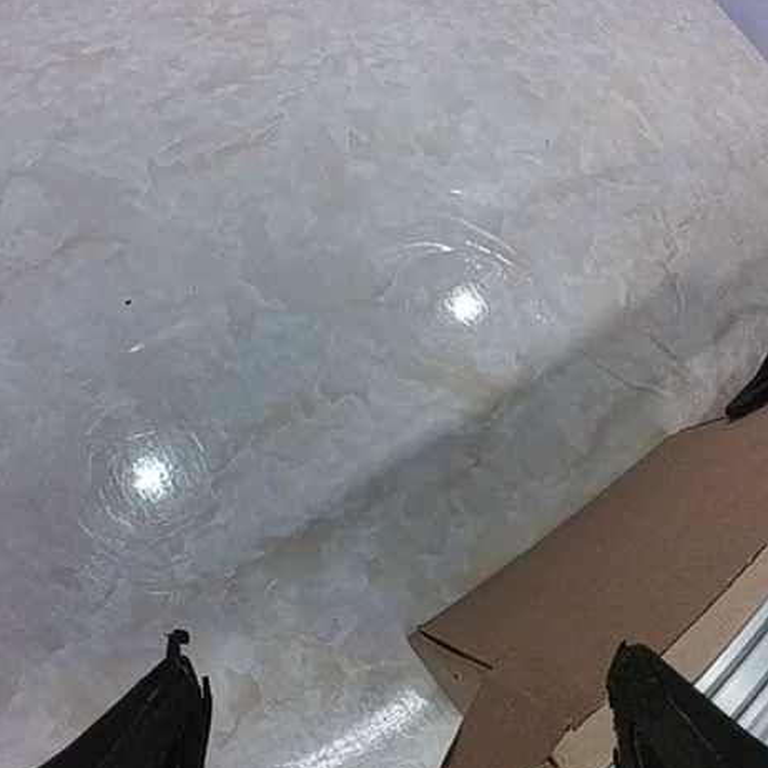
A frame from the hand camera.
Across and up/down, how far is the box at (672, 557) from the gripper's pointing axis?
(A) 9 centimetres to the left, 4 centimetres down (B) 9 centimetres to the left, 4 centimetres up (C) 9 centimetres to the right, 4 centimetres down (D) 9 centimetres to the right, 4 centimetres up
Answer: (C) 9 centimetres to the right, 4 centimetres down
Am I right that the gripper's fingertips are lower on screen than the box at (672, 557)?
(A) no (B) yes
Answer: (B) yes
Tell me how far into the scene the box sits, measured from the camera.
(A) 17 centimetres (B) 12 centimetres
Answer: (A) 17 centimetres
